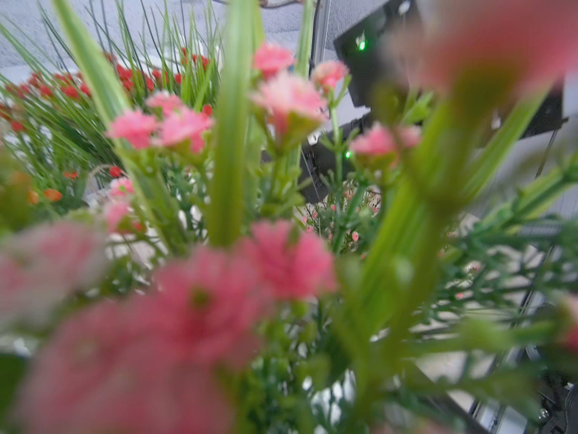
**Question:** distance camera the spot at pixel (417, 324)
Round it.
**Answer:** 0.07 m

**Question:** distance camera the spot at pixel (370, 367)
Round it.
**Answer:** 0.07 m

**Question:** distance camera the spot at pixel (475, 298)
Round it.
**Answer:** 0.09 m

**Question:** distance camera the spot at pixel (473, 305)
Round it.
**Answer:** 0.09 m

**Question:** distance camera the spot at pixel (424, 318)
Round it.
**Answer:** 0.07 m

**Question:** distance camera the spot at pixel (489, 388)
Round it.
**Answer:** 0.07 m

